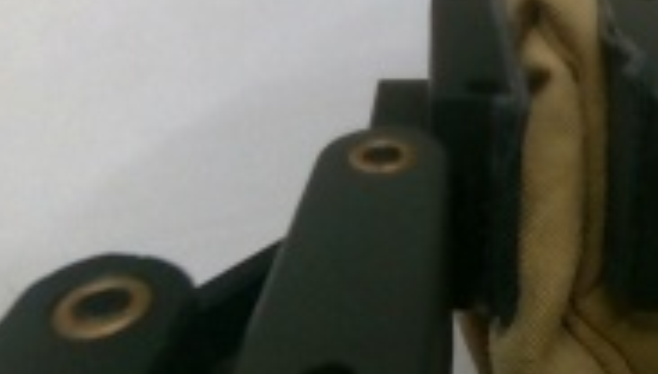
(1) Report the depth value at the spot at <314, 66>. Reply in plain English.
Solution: The spot at <314, 66> is at a depth of 0.184 meters.
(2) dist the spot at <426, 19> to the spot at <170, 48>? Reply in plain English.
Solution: The straight-line distance between the spot at <426, 19> and the spot at <170, 48> is 0.060 meters.
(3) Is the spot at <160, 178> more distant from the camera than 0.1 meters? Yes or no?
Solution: Yes
